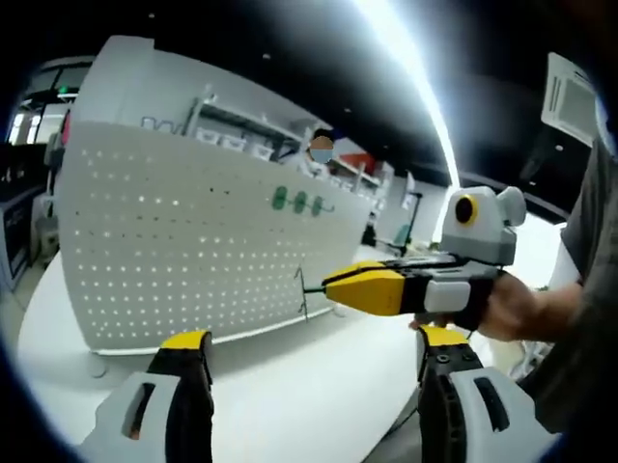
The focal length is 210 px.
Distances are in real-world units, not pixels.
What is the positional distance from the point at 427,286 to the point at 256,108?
322.5 centimetres

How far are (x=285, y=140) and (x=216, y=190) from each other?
2910mm

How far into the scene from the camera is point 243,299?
379 millimetres

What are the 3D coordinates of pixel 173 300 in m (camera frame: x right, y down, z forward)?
(-0.229, 0.106, 0.270)

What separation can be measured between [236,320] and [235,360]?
0.086 meters

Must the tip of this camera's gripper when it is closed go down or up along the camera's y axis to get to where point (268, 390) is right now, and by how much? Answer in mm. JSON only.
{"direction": "down", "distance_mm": 225}

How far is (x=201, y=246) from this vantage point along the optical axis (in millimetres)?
285

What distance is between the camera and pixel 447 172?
13.493ft

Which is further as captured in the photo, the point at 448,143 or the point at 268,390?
the point at 448,143

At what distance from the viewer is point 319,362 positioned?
0.396 metres

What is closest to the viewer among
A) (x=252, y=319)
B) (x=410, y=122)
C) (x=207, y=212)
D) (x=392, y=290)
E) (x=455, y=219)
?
(x=392, y=290)

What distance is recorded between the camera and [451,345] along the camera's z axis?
0.235ft

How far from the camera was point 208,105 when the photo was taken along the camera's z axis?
5.314 ft

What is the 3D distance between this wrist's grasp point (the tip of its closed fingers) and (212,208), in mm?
232

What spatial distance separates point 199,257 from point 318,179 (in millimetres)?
273

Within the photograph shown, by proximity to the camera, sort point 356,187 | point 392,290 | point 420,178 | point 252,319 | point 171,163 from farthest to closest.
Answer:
point 420,178 → point 356,187 → point 252,319 → point 171,163 → point 392,290

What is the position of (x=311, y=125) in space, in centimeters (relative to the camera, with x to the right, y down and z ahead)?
(-1.2, -169.5, 283.7)

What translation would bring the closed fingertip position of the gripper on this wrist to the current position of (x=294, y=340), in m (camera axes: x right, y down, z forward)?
(-0.041, 0.202, 0.328)

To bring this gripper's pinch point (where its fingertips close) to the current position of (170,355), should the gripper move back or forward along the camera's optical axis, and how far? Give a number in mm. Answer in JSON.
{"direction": "back", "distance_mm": 59}

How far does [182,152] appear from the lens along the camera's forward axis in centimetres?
21.7

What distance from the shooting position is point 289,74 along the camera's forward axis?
7.155 ft

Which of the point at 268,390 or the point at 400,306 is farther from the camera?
the point at 268,390

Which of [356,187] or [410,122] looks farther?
[356,187]

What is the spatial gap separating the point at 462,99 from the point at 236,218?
292.9 centimetres

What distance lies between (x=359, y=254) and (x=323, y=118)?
9.596ft

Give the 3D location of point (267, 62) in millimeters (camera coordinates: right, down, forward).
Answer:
(-573, -2258, 1904)

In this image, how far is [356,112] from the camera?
2.957 m
